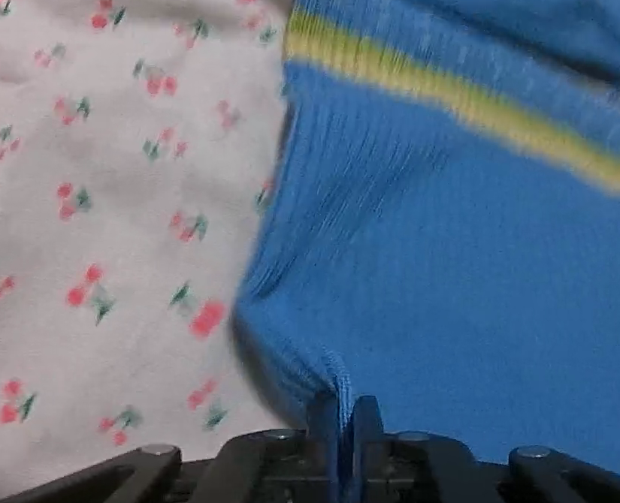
Input: What is the depth value of the spot at column 44, row 10?
A) 29.1 centimeters
B) 12.5 centimeters
C) 19.1 centimeters
Output: C)
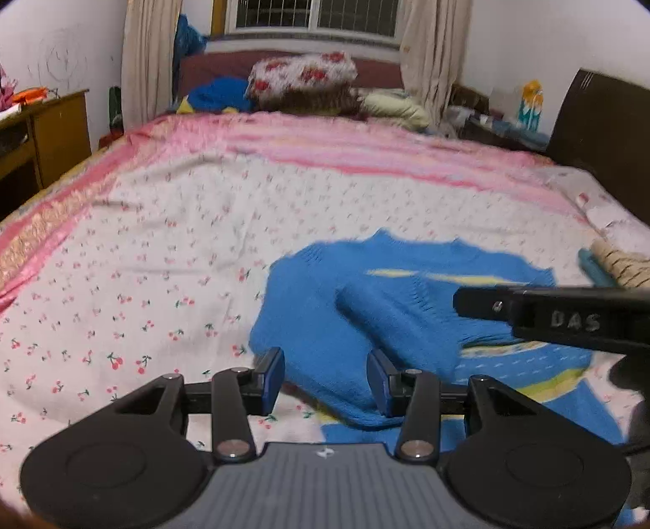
Input: What is the depth value of the spot at column 442, row 315?
A) 28.9 centimeters
B) 16.1 centimeters
Output: A)
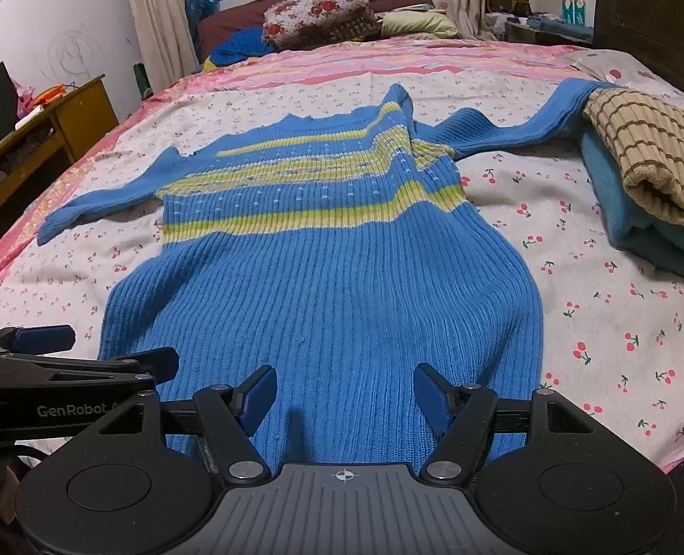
Input: What is the depth value of the spot at column 424, row 160?
A) 60.8 centimeters
B) 31.3 centimeters
C) 118.0 centimeters
D) 16.1 centimeters
Output: B)
